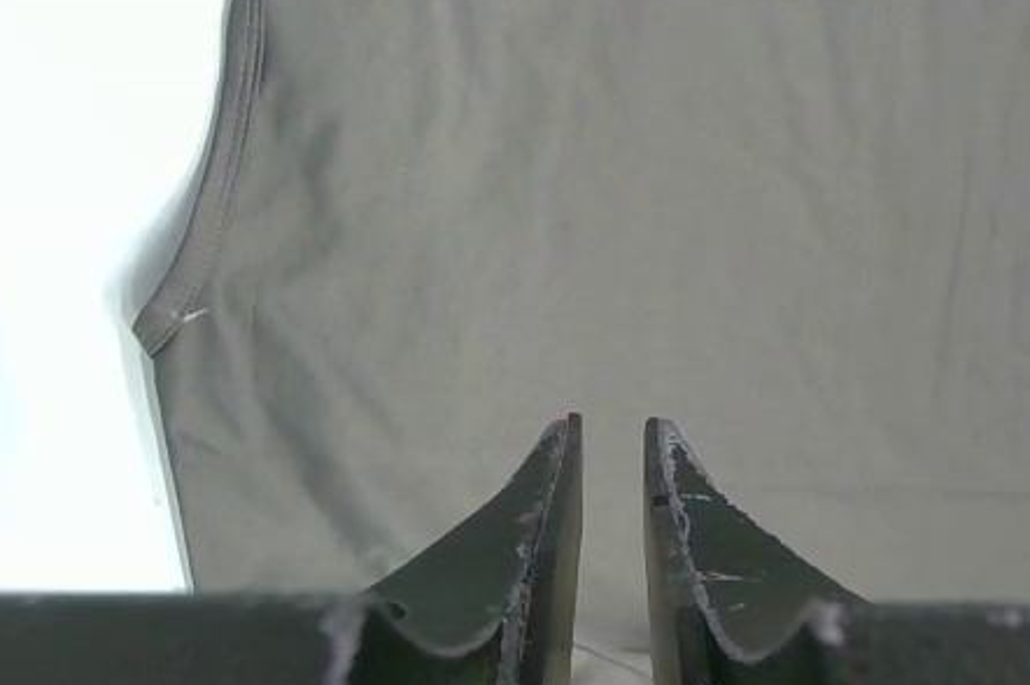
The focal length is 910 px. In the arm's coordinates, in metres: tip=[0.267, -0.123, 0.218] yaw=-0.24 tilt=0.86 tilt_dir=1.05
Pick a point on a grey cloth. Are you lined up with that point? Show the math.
Grey cloth: at (879, 124)
Going straight down, the gripper lands at: (451, 344)
Gap right in the picture ≈ 0.188 m
Gap up in the picture ≈ 0.090 m
Picture right, in the arm's axes = (cos(yaw), sin(yaw)) = (cos(-0.24), sin(-0.24)) = (0.971, -0.238)
Picture up, in the arm's axes = (-sin(yaw), cos(yaw)) = (0.238, 0.971)
Move = gap right · picture right + gap up · picture up = 0.188 · (0.971, -0.238) + 0.090 · (0.238, 0.971) = (0.204, 0.043) m
Goal = tip + move = (0.267, -0.123) + (0.204, 0.043) = (0.471, -0.080) m
Length of the move = √(0.204² + 0.043²) = 0.208 m
Lined up (within 0.02 m)? 0.208 ≥ 0.02, so no
